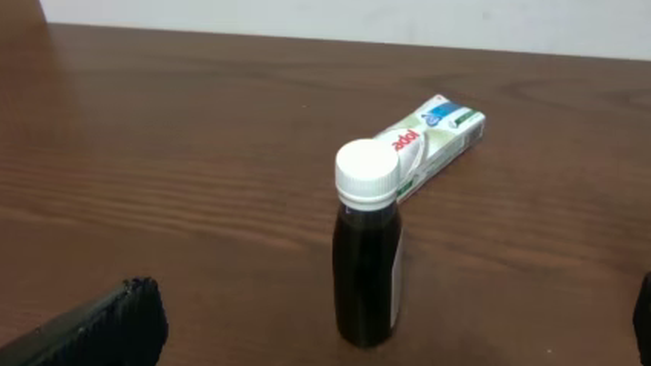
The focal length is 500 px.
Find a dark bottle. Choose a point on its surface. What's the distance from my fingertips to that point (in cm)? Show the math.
Where the fingertips would meet: at (382, 299), depth: about 9.5 cm
Dark bottle: at (369, 221), depth: about 23.4 cm
Ahead = object depth - fingertip depth = 23.4 - 9.5 = 13.9 cm
Right of the fingertips: about -0.7 cm
Down from the fingertips: about 1.2 cm
Distance = sqrt(ahead^2 + right^2 + down^2) = sqrt(13.9^2 + (-0.7)^2 + 1.2^2) = 14.0 cm
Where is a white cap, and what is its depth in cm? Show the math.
Position in the image: (365, 158)
Edge pixels: (367, 140), (367, 209)
Size in the image = 209 - 140 = 69 px
Real size: about 3.2 cm
Depth = focal length * real size / size in the image = 500 * 3.2 / 69 = 23.2 cm
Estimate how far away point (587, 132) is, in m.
0.458
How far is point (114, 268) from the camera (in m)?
0.312
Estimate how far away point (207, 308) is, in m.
0.289
